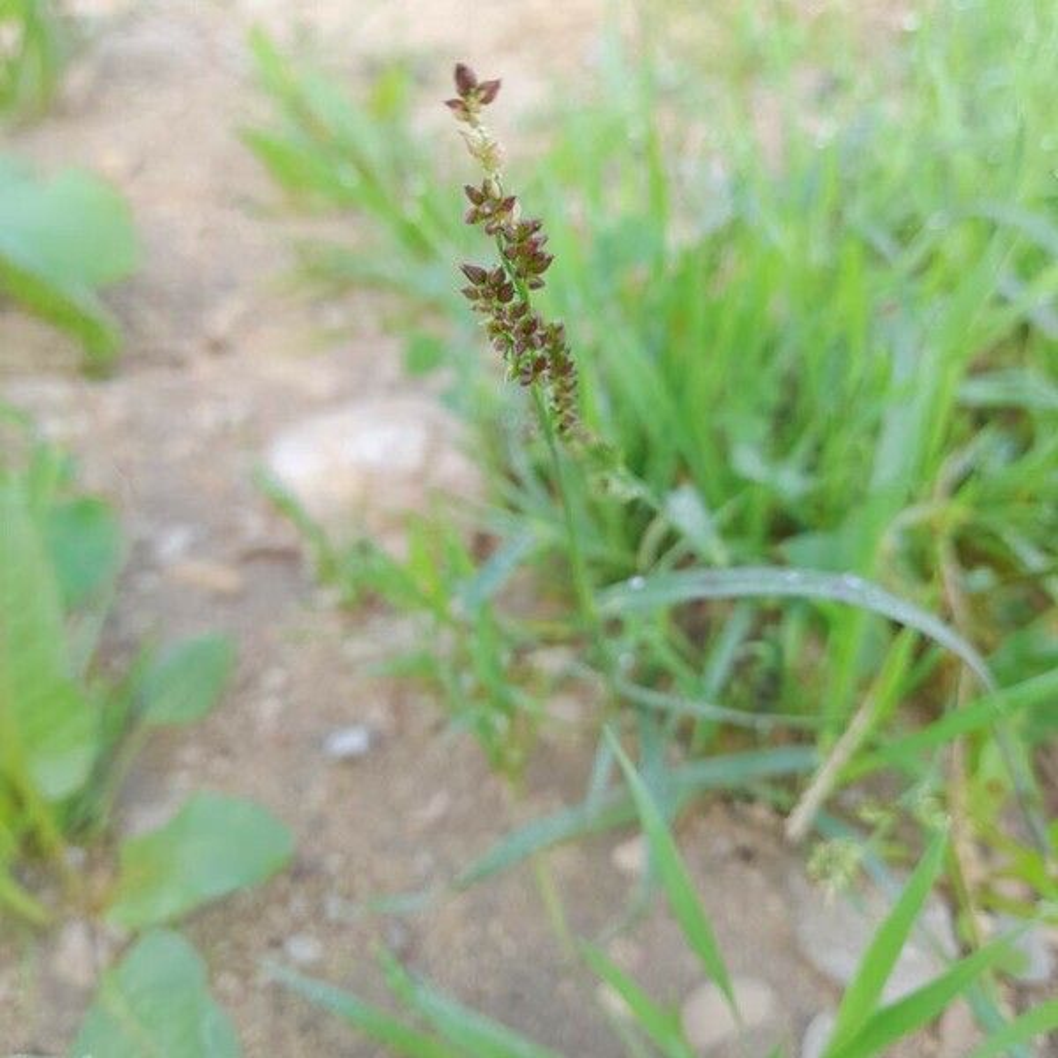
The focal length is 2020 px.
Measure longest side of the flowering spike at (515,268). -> I make the flowering spike at (515,268) about 7.1 cm.
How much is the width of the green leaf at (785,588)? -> Just about 0.5 cm.
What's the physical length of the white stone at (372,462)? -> 5.6 cm end to end.
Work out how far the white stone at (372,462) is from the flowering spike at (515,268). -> Around 22.2 cm.
